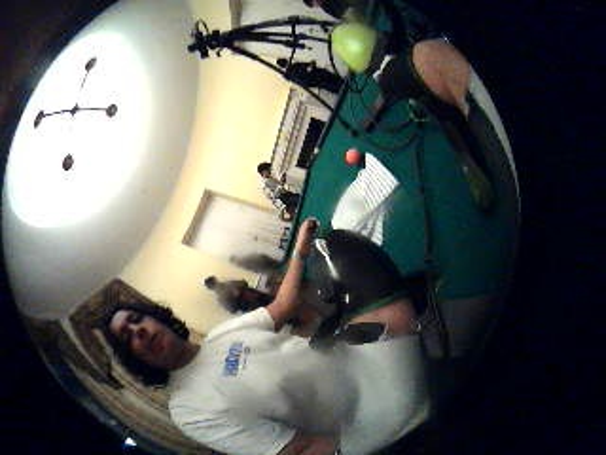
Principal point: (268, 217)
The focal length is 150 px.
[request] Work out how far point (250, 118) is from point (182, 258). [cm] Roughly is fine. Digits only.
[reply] 381
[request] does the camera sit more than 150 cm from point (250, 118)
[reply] yes
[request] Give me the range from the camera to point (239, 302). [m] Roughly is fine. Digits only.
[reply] 2.01
